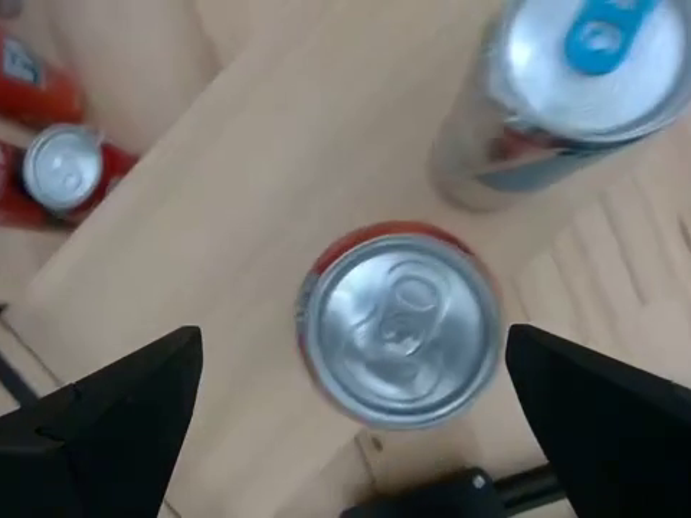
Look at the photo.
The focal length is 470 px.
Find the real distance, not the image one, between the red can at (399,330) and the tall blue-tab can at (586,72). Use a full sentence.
The distance separating the red can at (399,330) and the tall blue-tab can at (586,72) is roughly 0.081 metres.

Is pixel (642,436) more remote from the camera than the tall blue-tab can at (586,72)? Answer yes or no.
no

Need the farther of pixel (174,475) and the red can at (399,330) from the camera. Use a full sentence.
Measured from the camera, the farther of pixel (174,475) and the red can at (399,330) is pixel (174,475).

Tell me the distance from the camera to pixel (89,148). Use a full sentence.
By my estimate, pixel (89,148) is 0.290 metres from the camera.

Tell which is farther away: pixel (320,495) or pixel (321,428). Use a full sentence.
Of pixel (320,495) and pixel (321,428), the one with the larger depth is pixel (320,495).

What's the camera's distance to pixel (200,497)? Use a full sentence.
In this image, the depth of pixel (200,497) is roughly 0.254 metres.

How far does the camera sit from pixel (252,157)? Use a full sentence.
Pixel (252,157) is at a depth of 0.259 metres.

